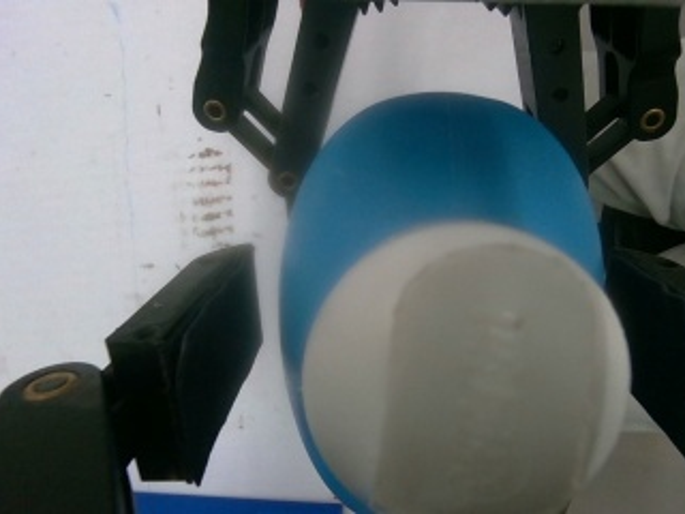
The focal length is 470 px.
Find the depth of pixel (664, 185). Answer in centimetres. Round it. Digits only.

42

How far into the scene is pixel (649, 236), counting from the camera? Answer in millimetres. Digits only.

511

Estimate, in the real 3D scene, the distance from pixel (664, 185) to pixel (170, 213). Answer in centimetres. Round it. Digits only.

44

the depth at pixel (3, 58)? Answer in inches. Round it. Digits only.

14

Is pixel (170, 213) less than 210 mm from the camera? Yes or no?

No

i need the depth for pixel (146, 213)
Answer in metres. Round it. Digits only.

0.35

